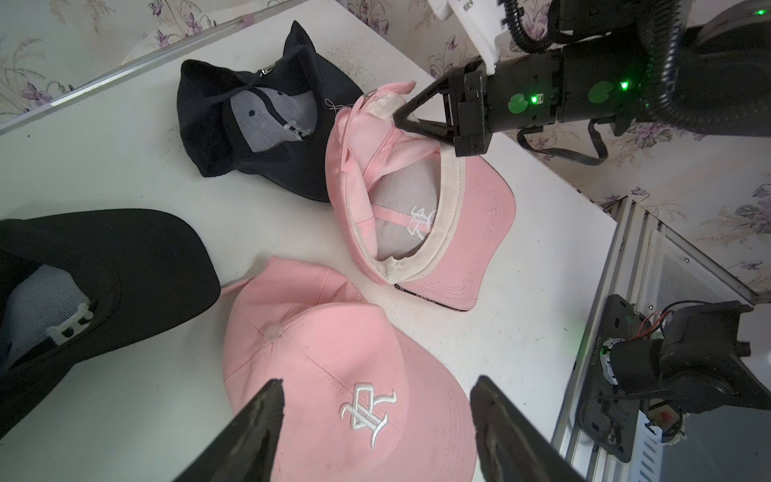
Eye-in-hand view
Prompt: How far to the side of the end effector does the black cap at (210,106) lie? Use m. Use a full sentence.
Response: Lining my fingers up with the black cap at (210,106) takes a sideways move of 0.187 m left.

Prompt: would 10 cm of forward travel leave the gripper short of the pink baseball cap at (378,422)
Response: No

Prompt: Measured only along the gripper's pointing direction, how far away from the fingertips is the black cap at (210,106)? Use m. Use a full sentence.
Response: The approach-axis offset between the TCP and the black cap at (210,106) is 0.264 m.

